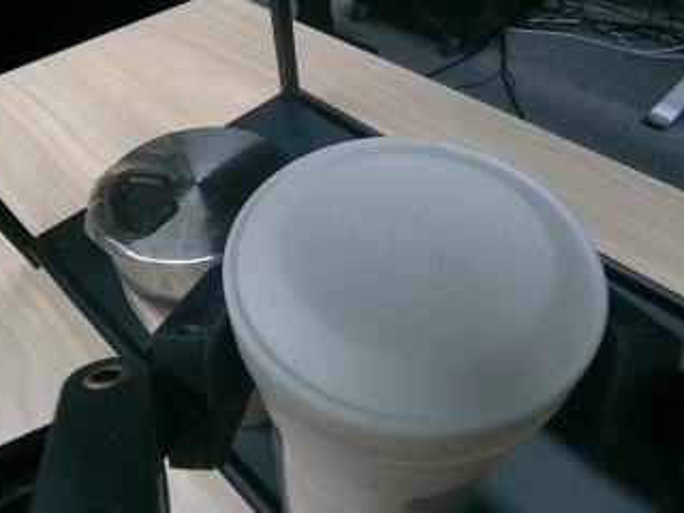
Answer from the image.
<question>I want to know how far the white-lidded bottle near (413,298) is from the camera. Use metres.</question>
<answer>The depth is 0.067 m.</answer>
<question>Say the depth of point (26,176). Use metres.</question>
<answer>Somewhere near 0.355 m.</answer>
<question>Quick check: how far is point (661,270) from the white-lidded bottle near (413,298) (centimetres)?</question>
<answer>My estimate is 30.9 cm.</answer>
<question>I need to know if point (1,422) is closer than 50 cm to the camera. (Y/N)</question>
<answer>Y</answer>
